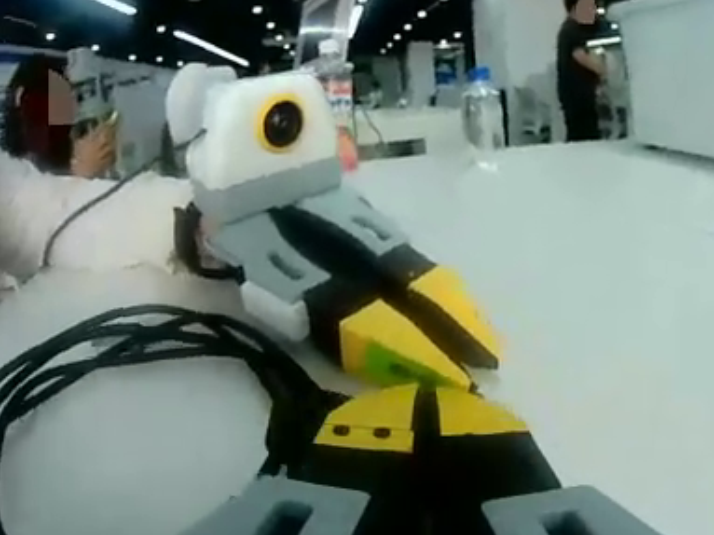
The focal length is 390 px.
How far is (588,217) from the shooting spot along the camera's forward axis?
0.919ft

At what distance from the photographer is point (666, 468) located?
0.079 metres

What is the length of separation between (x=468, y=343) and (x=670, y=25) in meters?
0.620

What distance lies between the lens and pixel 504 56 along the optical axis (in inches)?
155.68

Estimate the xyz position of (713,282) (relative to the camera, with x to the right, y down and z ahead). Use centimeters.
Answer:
(19.3, 1.9, 15.3)

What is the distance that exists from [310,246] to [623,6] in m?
0.691

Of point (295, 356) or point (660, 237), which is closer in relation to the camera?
point (295, 356)

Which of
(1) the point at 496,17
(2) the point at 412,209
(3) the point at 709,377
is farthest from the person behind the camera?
(1) the point at 496,17

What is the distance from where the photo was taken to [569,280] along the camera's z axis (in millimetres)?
195

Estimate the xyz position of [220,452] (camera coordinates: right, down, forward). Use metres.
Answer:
(-0.049, 0.065, 0.121)

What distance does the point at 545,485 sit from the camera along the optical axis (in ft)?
0.197

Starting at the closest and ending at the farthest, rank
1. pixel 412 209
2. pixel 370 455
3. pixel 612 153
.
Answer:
1. pixel 370 455
2. pixel 412 209
3. pixel 612 153

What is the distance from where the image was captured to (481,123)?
50.5cm

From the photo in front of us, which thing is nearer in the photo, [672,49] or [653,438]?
[653,438]

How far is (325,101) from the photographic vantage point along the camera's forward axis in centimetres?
18.6

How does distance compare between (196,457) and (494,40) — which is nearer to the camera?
(196,457)

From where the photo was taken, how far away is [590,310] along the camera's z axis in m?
0.165

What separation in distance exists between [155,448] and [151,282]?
0.169 meters

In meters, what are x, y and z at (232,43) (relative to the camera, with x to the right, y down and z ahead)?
(-2.032, -3.176, 5.004)

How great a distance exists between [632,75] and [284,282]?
27.77 inches

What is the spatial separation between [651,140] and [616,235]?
0.478m

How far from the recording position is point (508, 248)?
24.8cm

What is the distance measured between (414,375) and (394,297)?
0.128 feet
